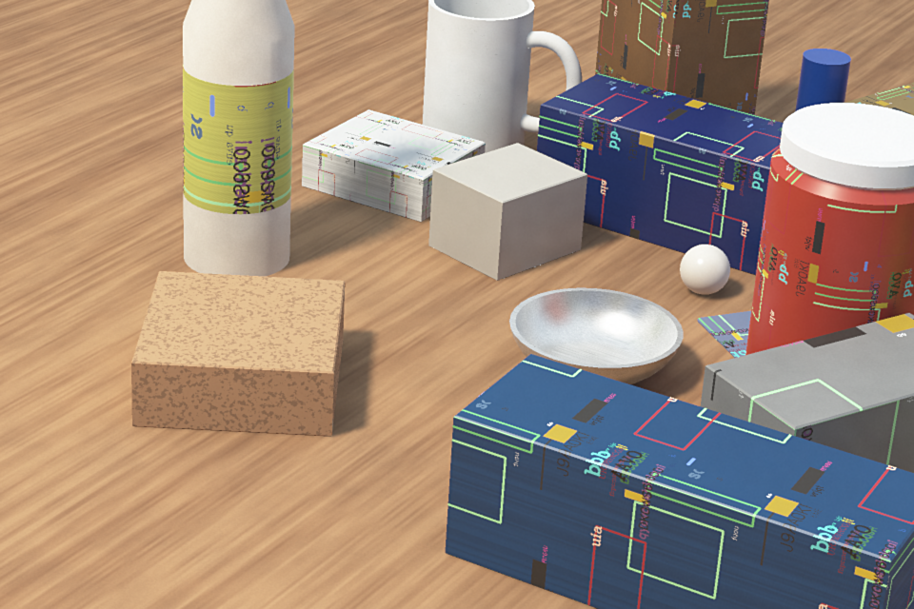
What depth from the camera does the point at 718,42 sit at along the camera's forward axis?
1299mm

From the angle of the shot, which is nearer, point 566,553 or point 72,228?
point 566,553

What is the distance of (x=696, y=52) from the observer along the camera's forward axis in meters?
1.30

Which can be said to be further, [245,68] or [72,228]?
[72,228]

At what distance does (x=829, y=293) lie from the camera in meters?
1.02

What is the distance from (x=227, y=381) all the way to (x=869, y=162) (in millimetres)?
321

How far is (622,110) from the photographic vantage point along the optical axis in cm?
126.1

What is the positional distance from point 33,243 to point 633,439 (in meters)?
0.45

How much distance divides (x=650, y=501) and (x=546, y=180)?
0.36 m

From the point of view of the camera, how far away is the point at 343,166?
128.0 cm

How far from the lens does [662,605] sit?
2.946 feet

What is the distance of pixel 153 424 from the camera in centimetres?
103.2

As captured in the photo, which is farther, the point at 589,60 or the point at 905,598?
the point at 589,60

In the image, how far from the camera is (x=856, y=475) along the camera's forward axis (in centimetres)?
89.0

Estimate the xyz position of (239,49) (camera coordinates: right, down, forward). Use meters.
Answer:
(-0.115, -0.135, 1.123)

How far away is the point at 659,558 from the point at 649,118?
0.42 metres

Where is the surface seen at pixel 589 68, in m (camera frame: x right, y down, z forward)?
(0.095, -0.169, 1.519)
